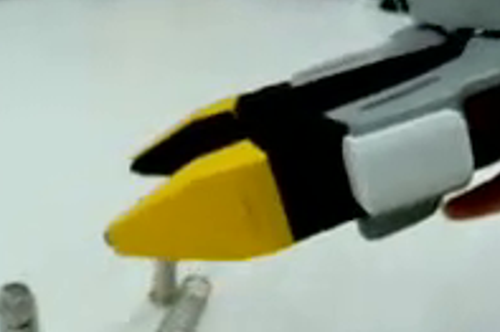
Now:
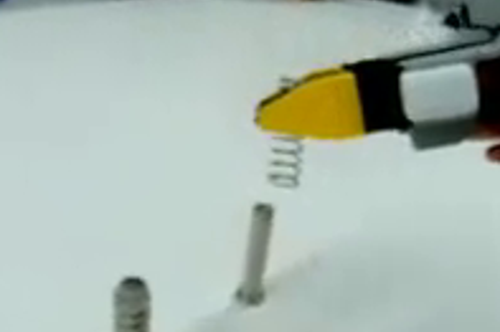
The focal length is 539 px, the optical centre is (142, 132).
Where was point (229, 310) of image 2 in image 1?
[141, 313]
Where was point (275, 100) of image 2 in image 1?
moved
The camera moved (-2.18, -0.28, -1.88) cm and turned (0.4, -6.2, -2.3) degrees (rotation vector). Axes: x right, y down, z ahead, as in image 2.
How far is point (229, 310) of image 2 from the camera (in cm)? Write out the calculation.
Same point in image 1: (141, 313)
Lens distortion: too large to triangulate
Depth ≈ 27.8 cm
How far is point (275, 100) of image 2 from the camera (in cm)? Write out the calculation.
Same point in image 1: it moved, so can't triangulate
Depth ≈ 23.0 cm
